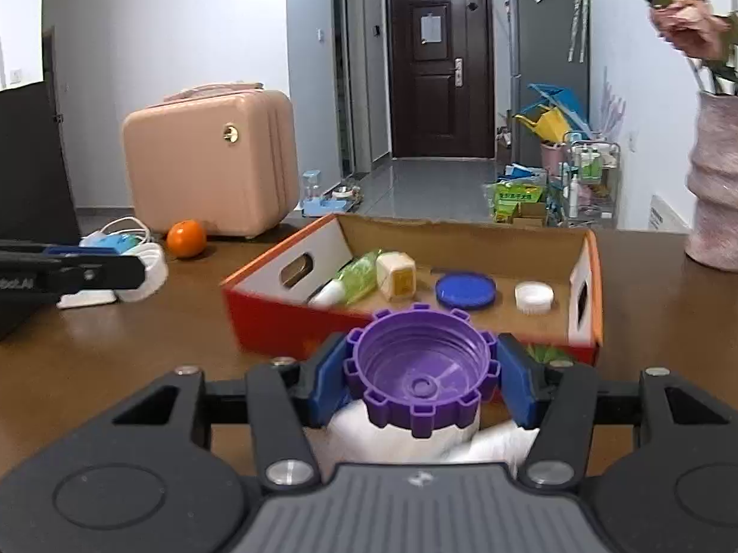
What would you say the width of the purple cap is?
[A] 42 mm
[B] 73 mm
[A] 42 mm
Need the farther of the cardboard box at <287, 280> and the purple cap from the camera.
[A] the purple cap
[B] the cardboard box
[B] the cardboard box
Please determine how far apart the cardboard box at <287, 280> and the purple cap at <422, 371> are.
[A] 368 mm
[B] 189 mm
[A] 368 mm
